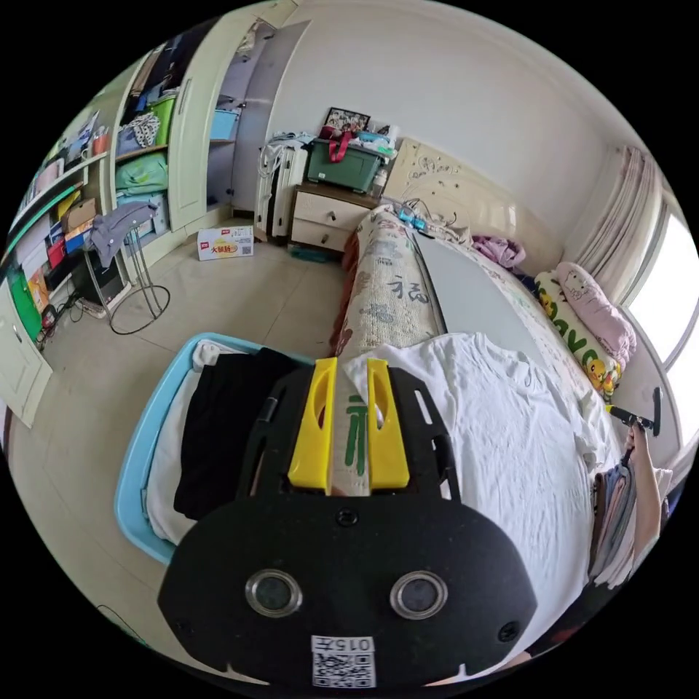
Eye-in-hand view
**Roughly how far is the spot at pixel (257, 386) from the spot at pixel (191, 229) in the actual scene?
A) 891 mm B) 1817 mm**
B) 1817 mm

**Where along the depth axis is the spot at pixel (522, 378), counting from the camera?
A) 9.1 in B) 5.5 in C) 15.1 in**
C) 15.1 in

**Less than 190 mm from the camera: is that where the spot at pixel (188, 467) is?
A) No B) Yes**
A) No

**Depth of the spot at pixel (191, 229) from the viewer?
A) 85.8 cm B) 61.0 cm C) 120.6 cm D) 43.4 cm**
C) 120.6 cm

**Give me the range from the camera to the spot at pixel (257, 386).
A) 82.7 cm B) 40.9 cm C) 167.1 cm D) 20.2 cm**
B) 40.9 cm

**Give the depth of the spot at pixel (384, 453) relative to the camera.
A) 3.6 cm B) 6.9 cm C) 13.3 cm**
B) 6.9 cm

